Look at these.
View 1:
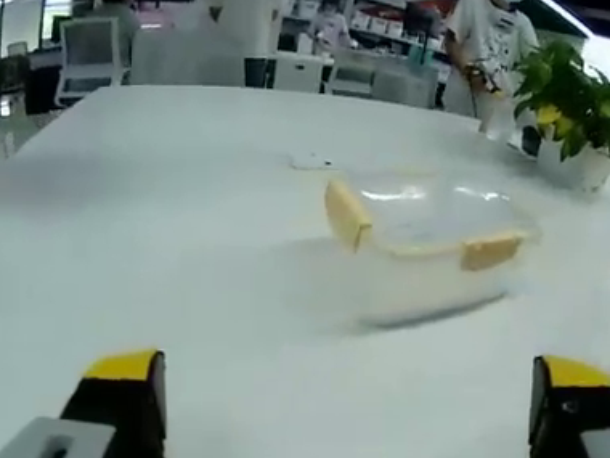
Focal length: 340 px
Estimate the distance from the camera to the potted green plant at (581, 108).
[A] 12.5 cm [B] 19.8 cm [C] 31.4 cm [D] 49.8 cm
D
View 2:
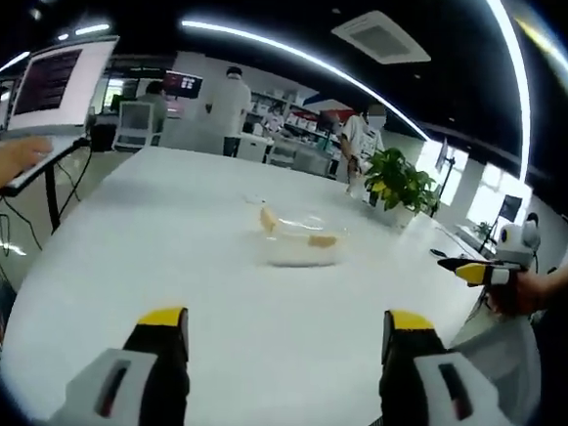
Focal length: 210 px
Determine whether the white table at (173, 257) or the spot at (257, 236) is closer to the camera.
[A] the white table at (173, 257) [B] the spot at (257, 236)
A
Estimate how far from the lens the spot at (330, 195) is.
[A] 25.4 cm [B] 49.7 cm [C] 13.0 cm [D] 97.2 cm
D
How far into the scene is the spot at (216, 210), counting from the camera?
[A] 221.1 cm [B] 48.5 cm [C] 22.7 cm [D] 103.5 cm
B
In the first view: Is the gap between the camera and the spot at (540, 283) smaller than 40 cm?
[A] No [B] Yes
B
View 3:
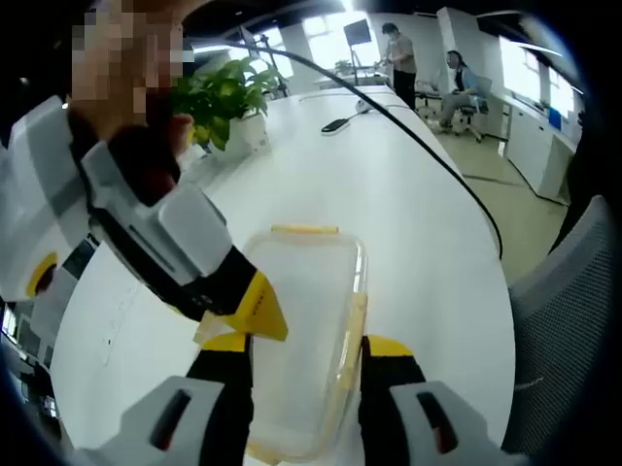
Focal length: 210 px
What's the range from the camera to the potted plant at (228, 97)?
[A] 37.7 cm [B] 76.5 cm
A
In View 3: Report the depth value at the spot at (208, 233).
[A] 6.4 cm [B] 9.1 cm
A
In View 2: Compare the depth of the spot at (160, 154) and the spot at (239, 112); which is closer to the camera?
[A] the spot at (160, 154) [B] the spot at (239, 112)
A
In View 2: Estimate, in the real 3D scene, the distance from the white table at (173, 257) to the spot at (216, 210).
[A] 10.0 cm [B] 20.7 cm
B
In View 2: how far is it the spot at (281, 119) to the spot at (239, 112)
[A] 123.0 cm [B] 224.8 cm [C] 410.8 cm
B
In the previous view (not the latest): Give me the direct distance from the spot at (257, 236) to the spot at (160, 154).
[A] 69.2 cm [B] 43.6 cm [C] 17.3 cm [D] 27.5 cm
A
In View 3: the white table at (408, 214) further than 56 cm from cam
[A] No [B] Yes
A
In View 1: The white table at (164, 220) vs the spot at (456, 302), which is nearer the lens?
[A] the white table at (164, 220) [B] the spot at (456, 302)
B
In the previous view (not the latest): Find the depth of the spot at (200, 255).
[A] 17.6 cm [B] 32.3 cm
B
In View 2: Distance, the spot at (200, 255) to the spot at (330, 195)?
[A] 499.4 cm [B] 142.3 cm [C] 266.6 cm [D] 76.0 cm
D
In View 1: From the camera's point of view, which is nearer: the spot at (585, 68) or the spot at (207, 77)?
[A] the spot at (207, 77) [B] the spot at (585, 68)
B
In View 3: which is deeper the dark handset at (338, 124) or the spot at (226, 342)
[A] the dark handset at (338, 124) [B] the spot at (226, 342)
A
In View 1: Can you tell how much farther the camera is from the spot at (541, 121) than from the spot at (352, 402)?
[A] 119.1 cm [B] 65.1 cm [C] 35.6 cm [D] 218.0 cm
C
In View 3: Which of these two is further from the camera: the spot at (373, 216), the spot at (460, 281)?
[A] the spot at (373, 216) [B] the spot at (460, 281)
A
